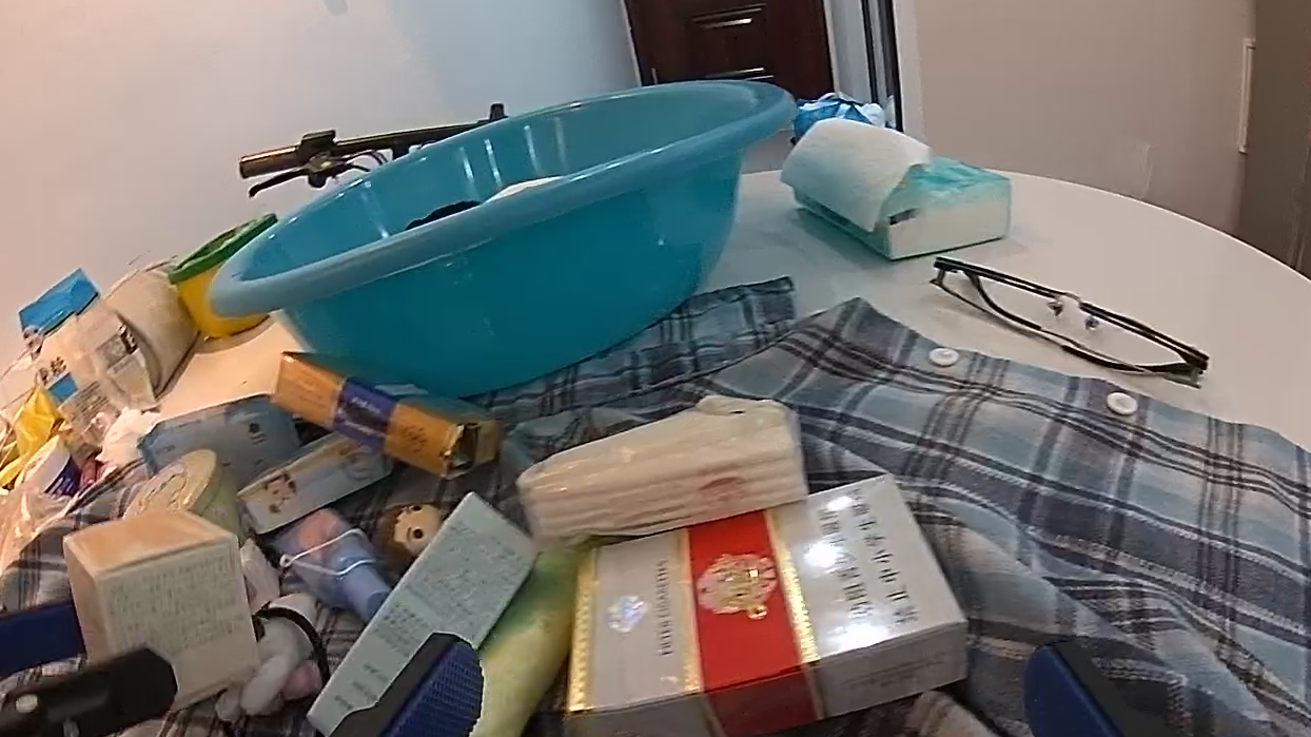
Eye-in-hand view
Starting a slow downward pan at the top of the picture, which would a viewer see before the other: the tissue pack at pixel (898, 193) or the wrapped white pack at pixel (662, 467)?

the tissue pack

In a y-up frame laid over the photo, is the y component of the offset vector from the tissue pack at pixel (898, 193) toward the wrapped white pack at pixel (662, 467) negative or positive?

negative

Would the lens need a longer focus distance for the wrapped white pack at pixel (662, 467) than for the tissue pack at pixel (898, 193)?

no

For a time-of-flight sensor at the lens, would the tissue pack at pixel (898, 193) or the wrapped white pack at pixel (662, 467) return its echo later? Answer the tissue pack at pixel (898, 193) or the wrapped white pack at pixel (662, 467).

the tissue pack

